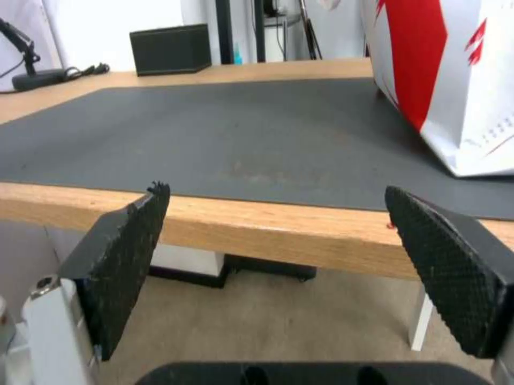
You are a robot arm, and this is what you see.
measured depth of the bag located at (441, 54) = 20.7 cm
the black box located at (179, 49) size along longest axis = 22.4 cm
